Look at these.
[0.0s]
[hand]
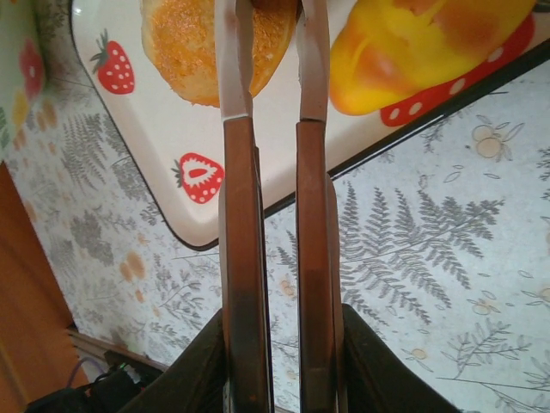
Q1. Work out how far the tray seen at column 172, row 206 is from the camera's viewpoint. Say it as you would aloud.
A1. Thirteen inches.

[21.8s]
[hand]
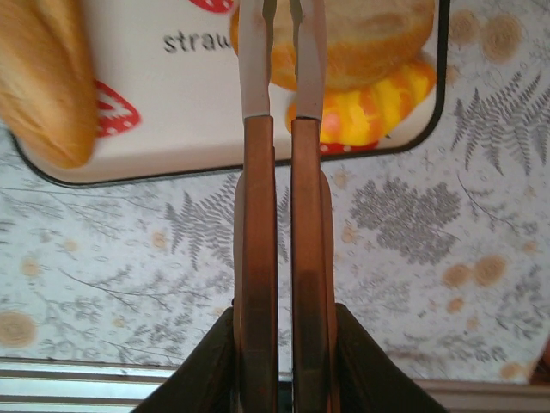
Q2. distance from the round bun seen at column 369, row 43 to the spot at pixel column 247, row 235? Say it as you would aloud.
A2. Seven inches.

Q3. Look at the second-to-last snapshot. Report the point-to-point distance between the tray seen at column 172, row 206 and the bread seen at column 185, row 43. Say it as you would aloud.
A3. Eight inches.

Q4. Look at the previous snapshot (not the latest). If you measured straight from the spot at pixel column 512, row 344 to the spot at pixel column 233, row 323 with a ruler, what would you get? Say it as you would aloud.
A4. Seven inches.

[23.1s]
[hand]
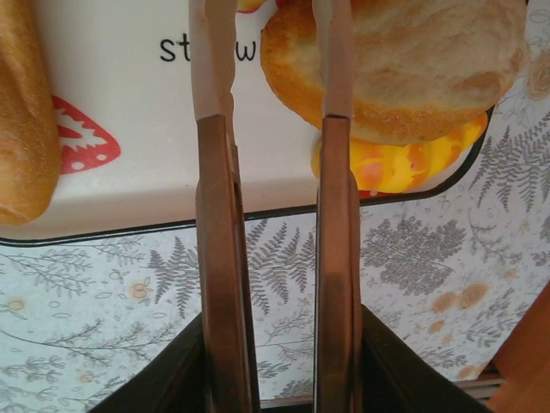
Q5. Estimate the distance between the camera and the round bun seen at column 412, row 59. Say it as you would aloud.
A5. Six inches.

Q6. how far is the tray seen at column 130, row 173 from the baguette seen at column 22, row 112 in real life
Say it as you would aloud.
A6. Three inches.

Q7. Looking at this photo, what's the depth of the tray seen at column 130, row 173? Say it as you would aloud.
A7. Eight inches.

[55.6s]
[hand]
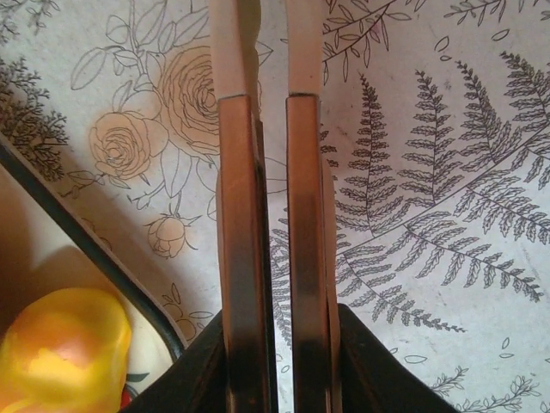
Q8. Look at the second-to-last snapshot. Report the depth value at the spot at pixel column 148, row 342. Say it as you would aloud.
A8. Eleven inches.

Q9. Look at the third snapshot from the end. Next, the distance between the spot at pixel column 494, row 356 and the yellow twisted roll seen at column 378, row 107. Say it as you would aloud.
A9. Fourteen inches.

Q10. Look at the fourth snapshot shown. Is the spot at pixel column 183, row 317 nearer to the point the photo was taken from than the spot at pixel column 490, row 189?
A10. No.

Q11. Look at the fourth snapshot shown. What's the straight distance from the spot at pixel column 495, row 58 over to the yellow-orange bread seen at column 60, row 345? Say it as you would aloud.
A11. Seven inches.

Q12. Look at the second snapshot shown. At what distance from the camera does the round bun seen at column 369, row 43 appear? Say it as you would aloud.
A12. Eight inches.

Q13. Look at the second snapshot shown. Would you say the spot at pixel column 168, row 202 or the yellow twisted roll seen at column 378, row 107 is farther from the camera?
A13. The spot at pixel column 168, row 202.

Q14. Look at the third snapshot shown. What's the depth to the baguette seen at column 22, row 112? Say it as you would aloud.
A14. Five inches.

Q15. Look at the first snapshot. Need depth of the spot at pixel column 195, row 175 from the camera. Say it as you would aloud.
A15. Twelve inches.

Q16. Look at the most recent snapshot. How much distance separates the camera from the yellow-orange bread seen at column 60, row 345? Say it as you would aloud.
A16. Five inches.

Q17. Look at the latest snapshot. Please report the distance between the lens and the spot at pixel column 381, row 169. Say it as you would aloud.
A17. Five inches.

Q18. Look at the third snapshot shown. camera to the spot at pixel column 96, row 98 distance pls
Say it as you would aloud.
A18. Seven inches.

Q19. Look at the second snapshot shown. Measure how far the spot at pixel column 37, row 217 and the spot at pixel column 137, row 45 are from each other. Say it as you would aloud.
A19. Seven inches.

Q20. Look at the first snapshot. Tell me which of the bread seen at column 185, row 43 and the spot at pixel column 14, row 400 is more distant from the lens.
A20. The spot at pixel column 14, row 400.

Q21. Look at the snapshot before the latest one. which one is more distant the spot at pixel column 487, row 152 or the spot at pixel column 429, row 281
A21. The spot at pixel column 429, row 281.

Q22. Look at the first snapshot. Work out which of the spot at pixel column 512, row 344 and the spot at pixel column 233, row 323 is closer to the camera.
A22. The spot at pixel column 233, row 323.

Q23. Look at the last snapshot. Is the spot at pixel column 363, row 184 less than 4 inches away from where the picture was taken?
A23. No.

